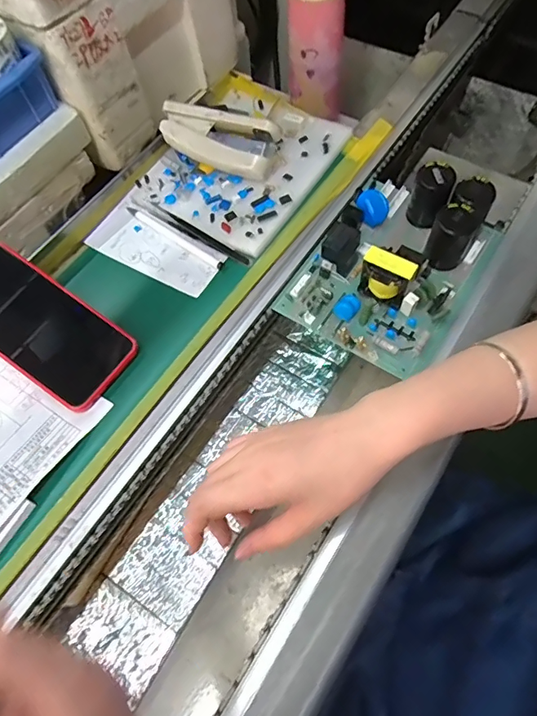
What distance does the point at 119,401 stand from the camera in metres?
0.386

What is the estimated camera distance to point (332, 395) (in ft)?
1.659

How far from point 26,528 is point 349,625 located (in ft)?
0.775

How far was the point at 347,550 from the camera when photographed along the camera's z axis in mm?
317

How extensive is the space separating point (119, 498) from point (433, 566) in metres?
0.306

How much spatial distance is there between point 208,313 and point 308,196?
0.508ft

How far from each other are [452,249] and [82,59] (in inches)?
15.79

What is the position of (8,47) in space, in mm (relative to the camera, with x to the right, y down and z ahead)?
(-239, -285, 429)

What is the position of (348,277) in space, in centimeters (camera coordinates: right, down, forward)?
(7.4, -7.4, 42.9)

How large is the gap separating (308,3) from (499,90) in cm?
29.4

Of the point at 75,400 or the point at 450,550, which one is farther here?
the point at 450,550

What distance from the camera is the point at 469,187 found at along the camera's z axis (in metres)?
0.405

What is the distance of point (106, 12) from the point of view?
1.494ft

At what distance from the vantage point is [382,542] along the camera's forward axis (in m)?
0.325

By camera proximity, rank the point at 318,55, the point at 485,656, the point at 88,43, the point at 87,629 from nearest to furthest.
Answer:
the point at 485,656 → the point at 87,629 → the point at 88,43 → the point at 318,55

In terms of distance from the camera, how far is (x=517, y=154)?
681 millimetres

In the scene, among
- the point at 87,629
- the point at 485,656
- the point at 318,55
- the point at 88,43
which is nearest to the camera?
the point at 485,656

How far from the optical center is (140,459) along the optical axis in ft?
1.197

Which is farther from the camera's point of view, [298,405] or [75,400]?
[298,405]

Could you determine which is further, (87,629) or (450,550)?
(450,550)

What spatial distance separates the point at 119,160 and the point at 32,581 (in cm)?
45.1

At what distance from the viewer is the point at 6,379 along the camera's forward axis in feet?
1.289

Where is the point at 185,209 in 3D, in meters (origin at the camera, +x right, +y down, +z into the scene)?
(-0.081, -0.146, 0.459)
